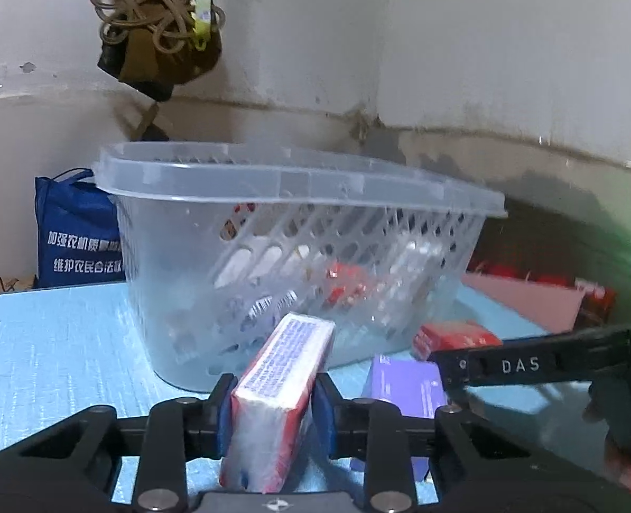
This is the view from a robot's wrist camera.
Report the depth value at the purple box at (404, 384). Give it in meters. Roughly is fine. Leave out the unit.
0.18
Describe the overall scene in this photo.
A black gripper holds a small red and white package above a light blue tabletop, in front of a translucent plastic basket with some items inside. A purple box and a red box sit nearby, and a blue bag with white writing stands at the left. Behind them is a stained, pale wall, with a coiled cable hanging at the top left.
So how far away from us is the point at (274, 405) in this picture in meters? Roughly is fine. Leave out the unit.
0.12
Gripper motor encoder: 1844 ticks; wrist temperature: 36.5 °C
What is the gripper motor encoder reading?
The gripper motor encoder reads 1844 ticks.
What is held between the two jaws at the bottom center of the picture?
It is a small red and white rectangular package.
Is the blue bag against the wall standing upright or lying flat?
Standing upright
